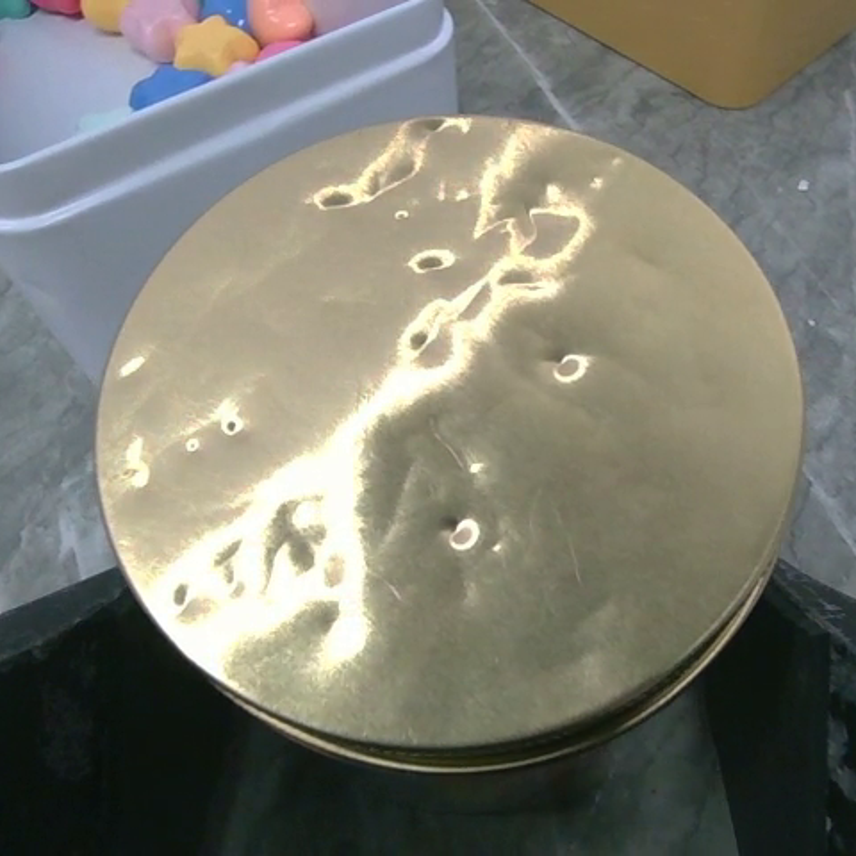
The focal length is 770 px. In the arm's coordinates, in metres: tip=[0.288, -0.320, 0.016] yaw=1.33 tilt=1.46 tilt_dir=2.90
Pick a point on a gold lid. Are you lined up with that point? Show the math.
Gold lid: pixel (450, 419)
Going straight down, the gripper lands at: (476, 523)
Gap right in the picture ~ -0.002 m
Gap up in the picture ~ -0.019 m (measured parallel to the ground, though from here the point appears above the landing spot)
Picture right, in the arm's axes = (cos(yaw), sin(yaw)) = (cos(1.33), sin(1.33)) = (0.238, 0.971)
Picture up, in the arm's axes = (-sin(yaw), cos(yaw)) = (-0.971, 0.238)
Move = gap right * picture right + gap up * picture up = -0.002 * (0.238, 0.971) + (-0.019) * (-0.971, 0.238) = (0.018, -0.006) m
Target = tip + move = (0.288, -0.320) + (0.018, -0.006) = (0.306, -0.326) m
Length of the move = sqrt(0.018**2 + (-0.006)**2) = 0.019 m
Lined up (within 0.02 m)? 0.019 < 0.02, so yes
